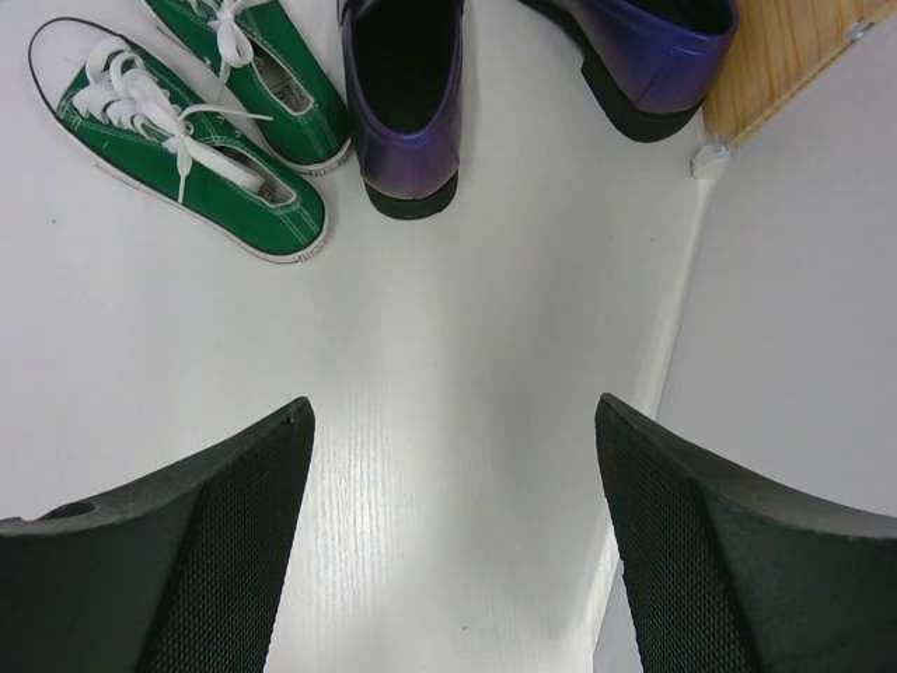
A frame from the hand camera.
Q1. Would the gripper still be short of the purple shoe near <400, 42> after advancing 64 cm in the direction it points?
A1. no

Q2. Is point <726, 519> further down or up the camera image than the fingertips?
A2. down

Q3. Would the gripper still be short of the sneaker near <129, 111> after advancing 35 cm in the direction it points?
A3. no

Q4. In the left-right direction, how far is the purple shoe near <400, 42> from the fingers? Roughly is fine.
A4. left by 4 cm

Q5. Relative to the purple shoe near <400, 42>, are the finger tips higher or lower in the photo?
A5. lower

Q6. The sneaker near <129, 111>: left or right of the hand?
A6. left

